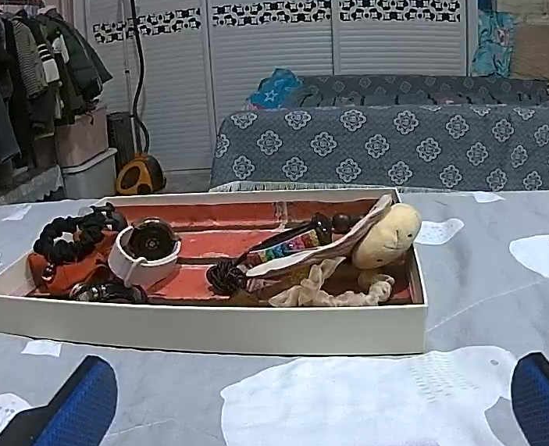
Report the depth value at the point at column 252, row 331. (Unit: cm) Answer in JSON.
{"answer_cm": 28.6}

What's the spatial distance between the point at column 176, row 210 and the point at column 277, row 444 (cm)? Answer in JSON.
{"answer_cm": 34.8}

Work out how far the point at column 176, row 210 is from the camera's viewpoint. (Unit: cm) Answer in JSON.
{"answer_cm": 52.5}

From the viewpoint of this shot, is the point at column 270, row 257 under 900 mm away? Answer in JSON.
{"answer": true}

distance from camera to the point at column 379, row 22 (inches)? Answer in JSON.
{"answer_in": 127.9}

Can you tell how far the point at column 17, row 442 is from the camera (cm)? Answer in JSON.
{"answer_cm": 7.0}

